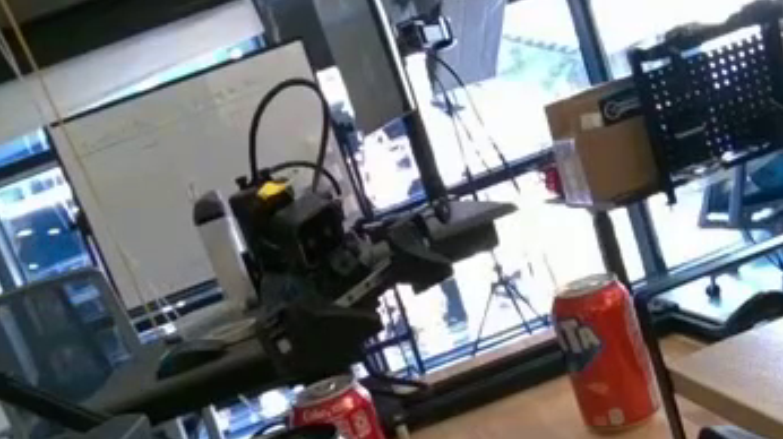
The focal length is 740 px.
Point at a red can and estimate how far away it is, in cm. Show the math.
Pixel: (596, 324)
Endpoints: (583, 279), (626, 426)
Size in the image = √((626 − 583)² + (426 − 279)²) = 153 px
Actual size ≈ 12.6 cm
Distance = focal length × actual size / size in the image = 740 × 12.6 / 153 = 60.9 cm
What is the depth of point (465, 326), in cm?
348.9
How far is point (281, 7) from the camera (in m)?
3.480
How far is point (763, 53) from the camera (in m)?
2.303
